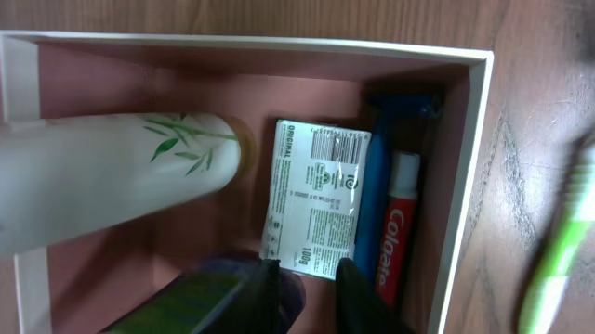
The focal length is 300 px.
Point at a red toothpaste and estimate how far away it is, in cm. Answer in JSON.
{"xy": [405, 160], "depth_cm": 16.2}
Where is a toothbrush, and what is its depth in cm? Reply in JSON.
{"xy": [544, 295], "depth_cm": 16.6}
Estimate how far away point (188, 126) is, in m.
0.156
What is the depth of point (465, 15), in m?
0.160
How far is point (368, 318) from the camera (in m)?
0.061
